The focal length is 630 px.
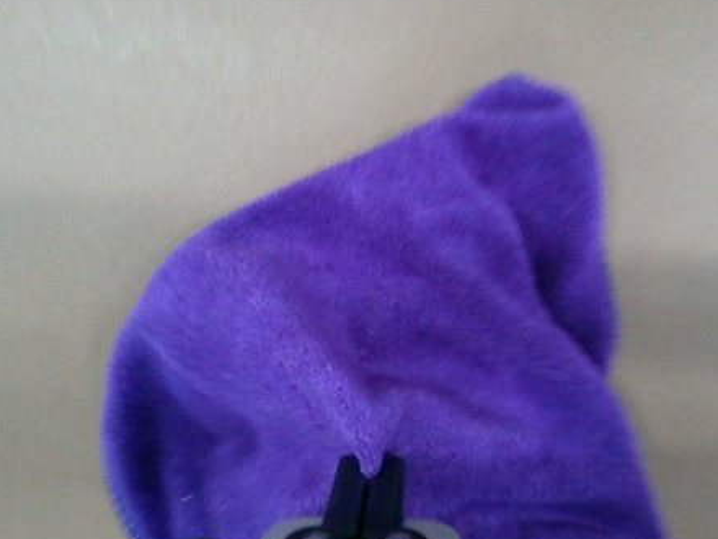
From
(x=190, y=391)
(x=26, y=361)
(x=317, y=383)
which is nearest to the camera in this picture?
(x=317, y=383)

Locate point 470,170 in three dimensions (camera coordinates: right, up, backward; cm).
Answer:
(3.4, 3.0, -18.8)

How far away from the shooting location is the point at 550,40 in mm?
187

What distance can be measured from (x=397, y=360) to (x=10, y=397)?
139mm

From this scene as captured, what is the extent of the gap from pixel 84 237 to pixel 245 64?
0.078 metres

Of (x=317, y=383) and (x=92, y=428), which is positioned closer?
(x=317, y=383)

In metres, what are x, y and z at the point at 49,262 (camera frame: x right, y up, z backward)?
(-0.102, 0.002, -0.218)

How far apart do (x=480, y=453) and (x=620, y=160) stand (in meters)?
0.099

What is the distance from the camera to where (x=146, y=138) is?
0.208 m

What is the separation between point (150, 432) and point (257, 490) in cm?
3.9

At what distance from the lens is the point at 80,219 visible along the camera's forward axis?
8.44 inches

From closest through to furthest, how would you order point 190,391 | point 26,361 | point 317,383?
1. point 317,383
2. point 190,391
3. point 26,361

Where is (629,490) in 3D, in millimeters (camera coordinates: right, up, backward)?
(78, -64, -176)

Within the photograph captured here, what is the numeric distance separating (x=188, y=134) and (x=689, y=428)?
0.189 metres

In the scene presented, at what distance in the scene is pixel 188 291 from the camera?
0.184 metres

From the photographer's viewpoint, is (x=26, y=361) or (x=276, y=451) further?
(x=26, y=361)

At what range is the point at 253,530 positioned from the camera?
0.607ft

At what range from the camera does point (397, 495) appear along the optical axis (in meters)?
0.139

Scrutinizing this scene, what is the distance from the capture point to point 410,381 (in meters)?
0.180

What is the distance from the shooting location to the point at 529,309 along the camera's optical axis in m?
0.185

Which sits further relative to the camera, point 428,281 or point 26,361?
point 26,361

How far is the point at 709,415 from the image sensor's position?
0.197 meters

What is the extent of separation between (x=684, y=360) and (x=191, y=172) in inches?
6.70
